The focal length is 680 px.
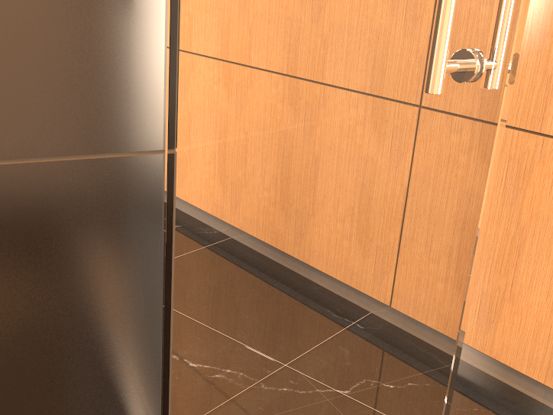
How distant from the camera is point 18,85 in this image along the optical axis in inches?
56.4

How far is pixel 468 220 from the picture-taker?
3.31ft

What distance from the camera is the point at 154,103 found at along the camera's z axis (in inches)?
62.8

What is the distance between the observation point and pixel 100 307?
1.69 meters

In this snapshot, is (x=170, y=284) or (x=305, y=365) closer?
(x=305, y=365)

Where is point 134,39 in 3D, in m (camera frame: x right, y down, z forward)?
(-0.32, -0.38, 1.52)

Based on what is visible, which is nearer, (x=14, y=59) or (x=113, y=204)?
(x=14, y=59)

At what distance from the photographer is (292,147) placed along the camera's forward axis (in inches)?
50.5

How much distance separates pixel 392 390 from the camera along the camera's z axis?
118cm

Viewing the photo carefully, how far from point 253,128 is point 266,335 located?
440mm

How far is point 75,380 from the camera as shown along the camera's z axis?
1722 mm

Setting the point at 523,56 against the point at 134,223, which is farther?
the point at 523,56

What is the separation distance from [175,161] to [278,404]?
2.00 ft

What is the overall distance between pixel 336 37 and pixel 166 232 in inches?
29.5

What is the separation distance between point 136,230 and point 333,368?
646mm

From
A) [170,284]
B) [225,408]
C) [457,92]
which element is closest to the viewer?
[457,92]

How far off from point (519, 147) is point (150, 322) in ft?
4.37

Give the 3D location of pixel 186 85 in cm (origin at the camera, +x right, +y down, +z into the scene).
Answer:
(-20, -27, 152)

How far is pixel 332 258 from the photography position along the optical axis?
4.09 ft

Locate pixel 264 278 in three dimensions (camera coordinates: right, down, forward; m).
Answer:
(-0.02, 0.15, 1.42)

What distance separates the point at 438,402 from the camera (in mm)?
1107

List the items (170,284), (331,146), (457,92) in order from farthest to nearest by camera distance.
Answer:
1. (170,284)
2. (331,146)
3. (457,92)

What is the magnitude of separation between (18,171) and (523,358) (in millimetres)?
1782
